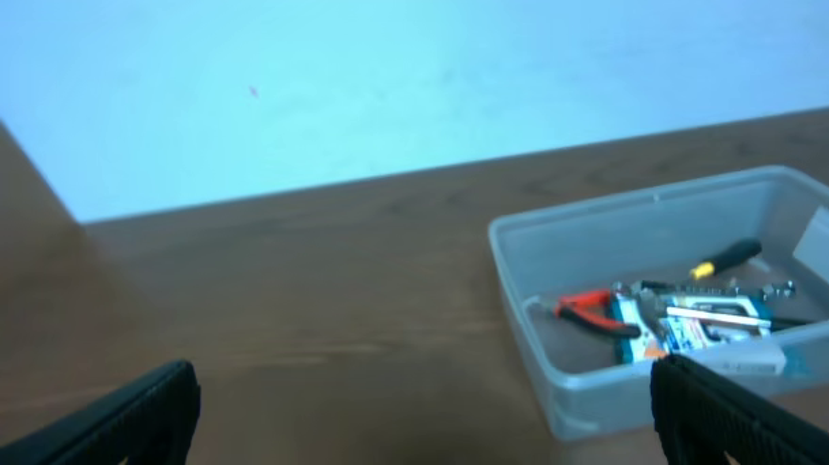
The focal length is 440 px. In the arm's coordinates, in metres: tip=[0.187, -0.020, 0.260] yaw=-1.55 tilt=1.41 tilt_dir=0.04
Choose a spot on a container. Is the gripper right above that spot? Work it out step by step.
Container: pixel (640, 234)
Where the gripper would land: below the picture
Gap right in the picture ≈ 0.185 m
Gap up in the picture ≈ 0.308 m
Picture right, in the arm's axes = (cos(yaw), sin(yaw)) = (cos(-1.55), sin(-1.55)) = (0.021, -1.000)
Picture up, in the arm's axes = (-sin(yaw), cos(yaw)) = (1.000, 0.021)
Move = gap right × picture right + gap up × picture up = 0.185 × (0.021, -1.000) + 0.308 × (1.000, 0.021) = (0.312, -0.179) m
Target = tip + move = (0.187, -0.020) + (0.312, -0.179) = (0.499, -0.199) m
Distance to move = √(0.312² + (-0.179)²) = 0.360 m
Lined up (within 0.02 m)? 0.360 ≥ 0.02, so no
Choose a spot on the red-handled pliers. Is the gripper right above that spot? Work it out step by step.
Red-handled pliers: pixel (573, 307)
Where the gripper would land: below the picture
Gap right in the picture ≈ 0.104 m
Gap up in the picture ≈ 0.243 m
Picture right, in the arm's axes = (cos(yaw), sin(yaw)) = (cos(-1.55), sin(-1.55)) = (0.021, -1.000)
Picture up, in the arm's axes = (-sin(yaw), cos(yaw)) = (1.000, 0.021)
Move = gap right × picture right + gap up × picture up = 0.104 × (0.021, -1.000) + 0.243 × (1.000, 0.021) = (0.245, -0.099) m
Target = tip + move = (0.187, -0.020) + (0.245, -0.099) = (0.432, -0.119) m
Distance to move = √(0.245² + (-0.099)²) = 0.264 m
Lined up (within 0.02 m)? 0.264 ≥ 0.02, so no
